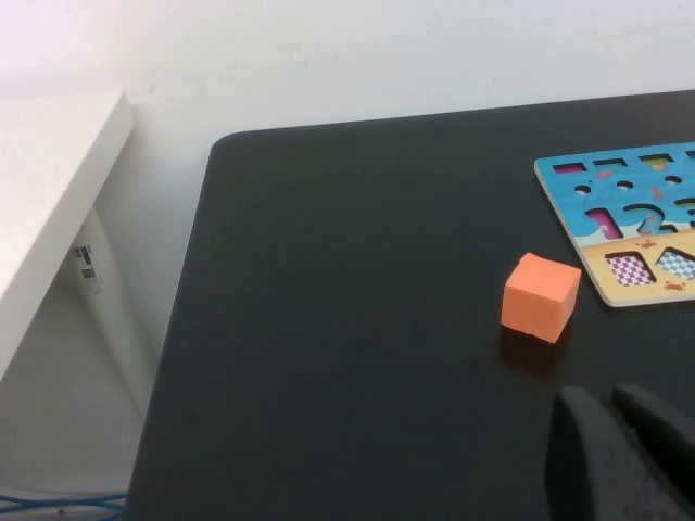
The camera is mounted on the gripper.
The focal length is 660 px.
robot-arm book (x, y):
Not in this picture
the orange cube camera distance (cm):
40.0
